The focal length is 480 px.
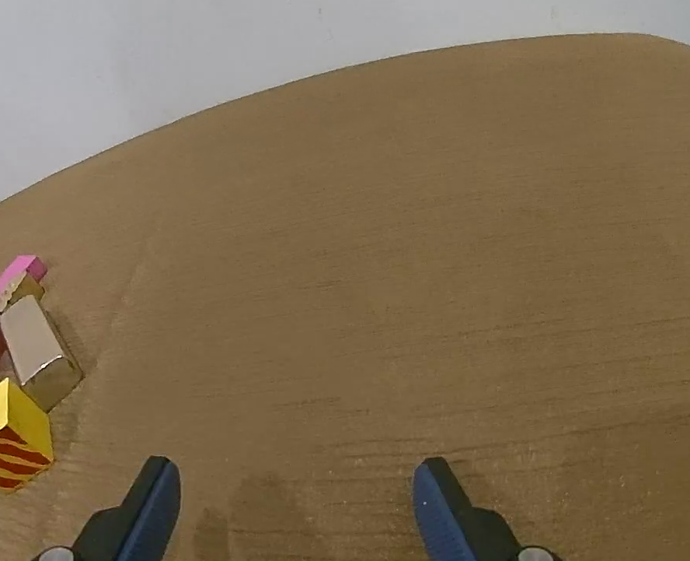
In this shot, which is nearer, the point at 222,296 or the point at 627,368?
the point at 627,368

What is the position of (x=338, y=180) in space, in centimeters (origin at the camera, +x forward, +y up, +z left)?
(27.0, 5.7, 0.3)

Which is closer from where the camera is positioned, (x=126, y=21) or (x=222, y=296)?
(x=222, y=296)

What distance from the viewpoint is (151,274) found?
26.9 centimetres

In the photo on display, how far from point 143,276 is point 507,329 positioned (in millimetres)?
207

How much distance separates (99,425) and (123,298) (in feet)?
0.288

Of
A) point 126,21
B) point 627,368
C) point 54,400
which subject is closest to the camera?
point 627,368

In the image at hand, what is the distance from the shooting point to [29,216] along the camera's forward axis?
448mm

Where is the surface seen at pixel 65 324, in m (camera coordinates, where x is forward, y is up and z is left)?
(0.267, -0.025, 0.177)

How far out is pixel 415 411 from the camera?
0.160m

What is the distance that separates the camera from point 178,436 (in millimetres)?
180

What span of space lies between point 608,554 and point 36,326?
0.284 meters

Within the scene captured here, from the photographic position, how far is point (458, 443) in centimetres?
14.7

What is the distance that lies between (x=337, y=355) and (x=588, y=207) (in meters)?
0.133

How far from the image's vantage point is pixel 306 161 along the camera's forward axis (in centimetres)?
29.7

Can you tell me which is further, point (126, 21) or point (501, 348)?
point (126, 21)

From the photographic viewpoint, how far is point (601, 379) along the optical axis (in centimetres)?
14.6

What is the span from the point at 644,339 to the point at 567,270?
44mm

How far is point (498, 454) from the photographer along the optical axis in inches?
5.52

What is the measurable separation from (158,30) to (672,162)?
46.2cm

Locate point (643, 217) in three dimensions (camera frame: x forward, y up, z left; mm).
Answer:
(186, 32, -136)

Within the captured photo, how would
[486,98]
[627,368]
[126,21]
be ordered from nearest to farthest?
[627,368] → [486,98] → [126,21]

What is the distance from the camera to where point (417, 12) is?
0.403 meters
